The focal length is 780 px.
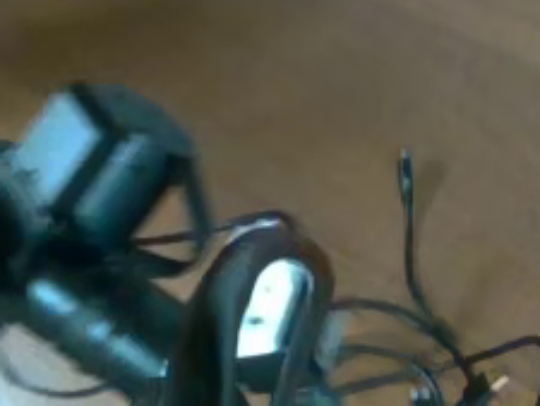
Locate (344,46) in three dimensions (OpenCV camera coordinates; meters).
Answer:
(0.071, -0.152, 0.756)

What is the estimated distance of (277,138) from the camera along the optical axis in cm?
72.4

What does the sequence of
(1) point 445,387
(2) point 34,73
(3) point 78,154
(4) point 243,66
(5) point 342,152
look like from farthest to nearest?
(2) point 34,73, (4) point 243,66, (5) point 342,152, (1) point 445,387, (3) point 78,154

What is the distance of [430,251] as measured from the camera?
643mm

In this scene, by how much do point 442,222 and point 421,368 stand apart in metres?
0.121

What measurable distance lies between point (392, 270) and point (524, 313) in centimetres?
10.1

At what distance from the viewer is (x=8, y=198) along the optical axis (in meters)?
0.344

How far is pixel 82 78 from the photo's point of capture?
81.9cm

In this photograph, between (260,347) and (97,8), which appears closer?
(260,347)

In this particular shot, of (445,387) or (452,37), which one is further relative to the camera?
(452,37)

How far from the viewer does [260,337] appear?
0.337 metres

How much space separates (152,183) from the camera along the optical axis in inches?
13.79

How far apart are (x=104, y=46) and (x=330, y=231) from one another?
0.342m

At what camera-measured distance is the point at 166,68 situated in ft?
2.608

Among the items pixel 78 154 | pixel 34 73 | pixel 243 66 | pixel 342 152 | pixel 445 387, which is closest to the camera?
pixel 78 154

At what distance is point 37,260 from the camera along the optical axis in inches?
13.41

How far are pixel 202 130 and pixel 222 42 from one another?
10.9cm

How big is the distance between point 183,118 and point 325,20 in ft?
0.568

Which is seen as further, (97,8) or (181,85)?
(97,8)

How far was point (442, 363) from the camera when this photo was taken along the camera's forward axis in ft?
1.969

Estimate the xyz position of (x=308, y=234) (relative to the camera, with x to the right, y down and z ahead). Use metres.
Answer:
(0.031, 0.025, 0.673)

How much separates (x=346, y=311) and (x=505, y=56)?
0.274 meters

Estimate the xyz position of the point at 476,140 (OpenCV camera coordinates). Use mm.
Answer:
(173, -54, 677)
